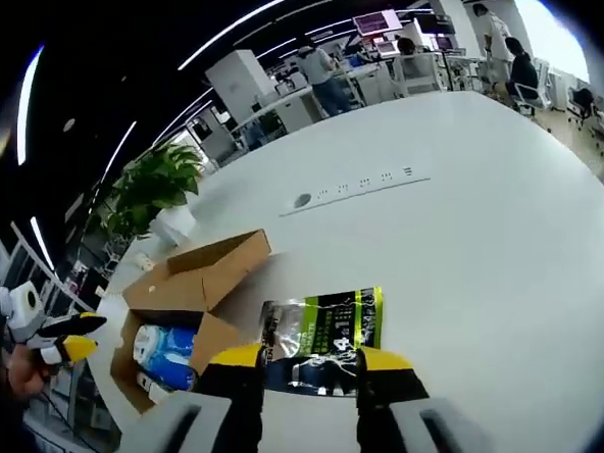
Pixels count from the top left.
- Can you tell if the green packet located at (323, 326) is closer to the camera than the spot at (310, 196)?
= Yes
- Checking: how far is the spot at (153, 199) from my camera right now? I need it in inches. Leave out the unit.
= 19.5
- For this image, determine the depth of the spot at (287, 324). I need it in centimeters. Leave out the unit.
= 24.3
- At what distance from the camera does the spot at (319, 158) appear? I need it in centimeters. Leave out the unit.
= 55.1
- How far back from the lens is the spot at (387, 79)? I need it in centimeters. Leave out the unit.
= 218.7
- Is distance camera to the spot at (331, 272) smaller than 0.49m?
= Yes
